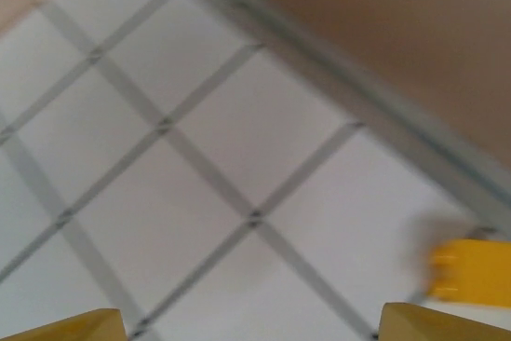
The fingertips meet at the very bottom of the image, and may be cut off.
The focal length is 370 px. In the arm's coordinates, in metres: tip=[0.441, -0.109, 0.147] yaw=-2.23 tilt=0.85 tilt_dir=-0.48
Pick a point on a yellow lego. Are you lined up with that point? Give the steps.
Yellow lego: pixel (475, 271)
Spot straight below the gripper: (295, 330)
Error right in the picture ~ 0.094 m
Error up in the picture ~ 0.025 m
Picture right, in the arm's axes = (cos(yaw), sin(yaw)) = (cos(-2.23), sin(-2.23)) = (-0.612, -0.790)
Picture up, in the arm's axes = (-sin(yaw), cos(yaw)) = (0.790, -0.612)
Move = error right * picture right + error up * picture up = 0.094 * (-0.612, -0.790) + 0.025 * (0.790, -0.612) = (-0.038, -0.090) m
Target = tip + move = (0.441, -0.109) + (-0.038, -0.090) = (0.403, -0.199) m
Length of the move = sqrt((-0.038)**2 + (-0.090)**2) = 0.098 m
Lined up (within 0.02 m)? 0.098 >= 0.02, so no
